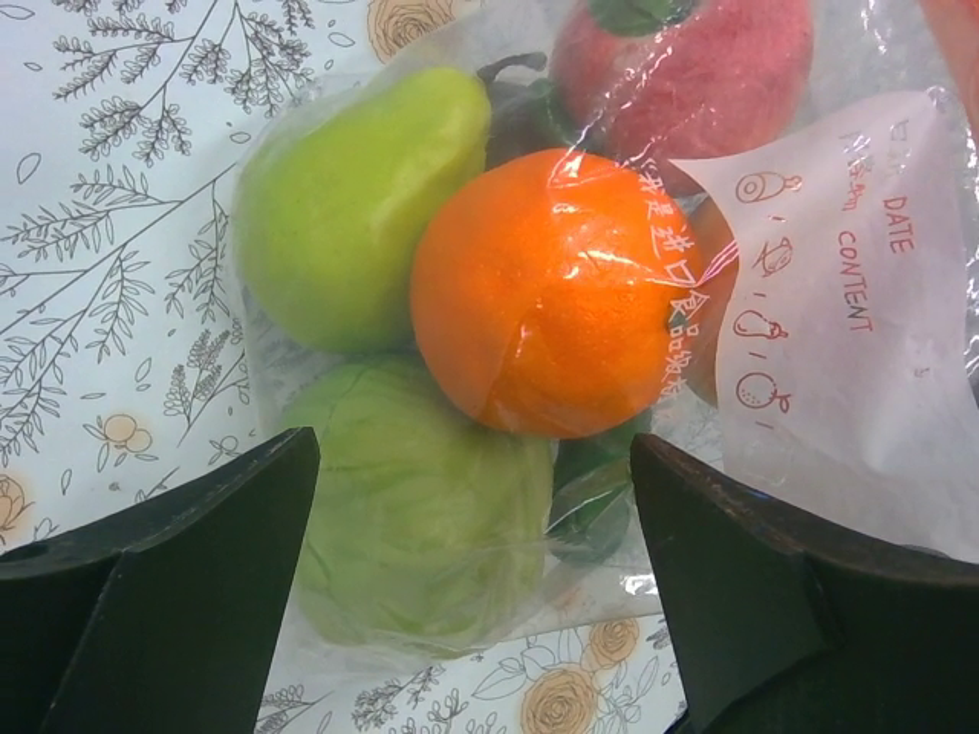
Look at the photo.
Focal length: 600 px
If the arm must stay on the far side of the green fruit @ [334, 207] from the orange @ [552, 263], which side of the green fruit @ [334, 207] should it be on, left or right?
left
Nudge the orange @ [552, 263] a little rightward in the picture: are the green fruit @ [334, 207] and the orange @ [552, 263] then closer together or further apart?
further apart
